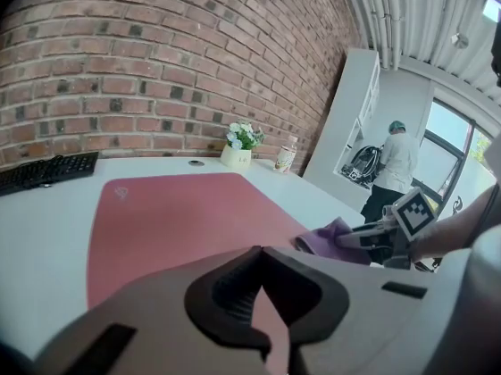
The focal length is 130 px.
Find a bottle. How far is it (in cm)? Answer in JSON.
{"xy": [285, 158], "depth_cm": 59.5}
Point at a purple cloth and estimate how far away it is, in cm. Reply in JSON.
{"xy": [319, 242], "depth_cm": 25.6}
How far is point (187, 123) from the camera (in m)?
0.447
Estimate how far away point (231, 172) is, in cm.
47.5
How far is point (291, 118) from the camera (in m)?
0.851
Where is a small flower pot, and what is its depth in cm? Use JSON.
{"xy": [233, 158], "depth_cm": 51.1}
